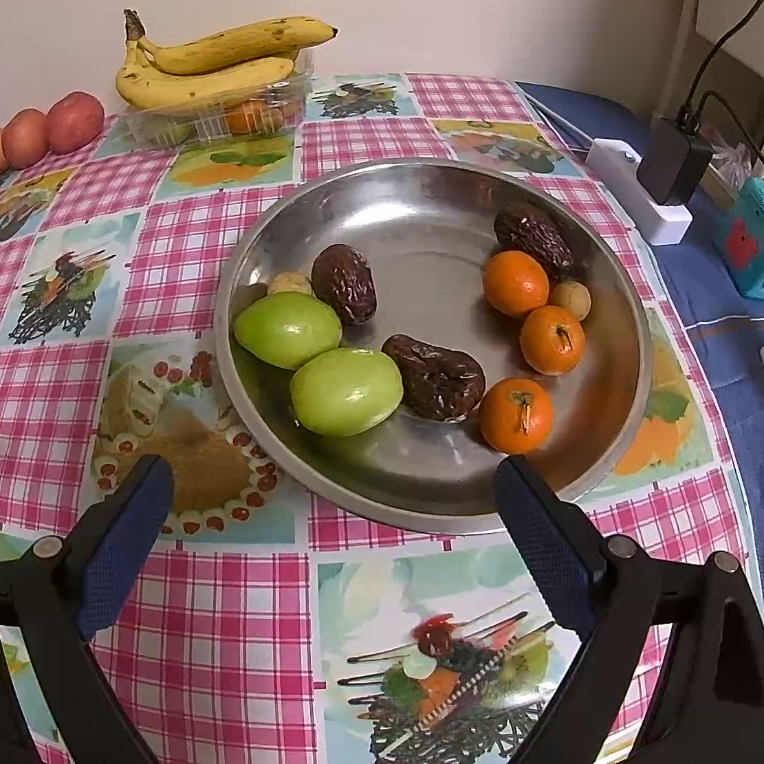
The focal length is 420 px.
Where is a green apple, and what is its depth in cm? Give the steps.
Position in the image: (346, 390)
Opposite edges: (290, 392), (402, 392)
Span in pixels = 402 − 290 = 112 px
Actual span ≈ 4.9 cm
Depth = focal length × actual span ÷ span in pixels = 420 × 4.9 ÷ 112 = 18.4 cm
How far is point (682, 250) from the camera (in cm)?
26.1
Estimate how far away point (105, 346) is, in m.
0.241
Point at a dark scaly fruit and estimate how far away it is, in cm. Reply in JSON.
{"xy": [525, 228], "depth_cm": 22.9}
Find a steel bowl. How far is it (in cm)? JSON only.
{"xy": [419, 219], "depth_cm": 27.7}
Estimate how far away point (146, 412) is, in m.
0.216
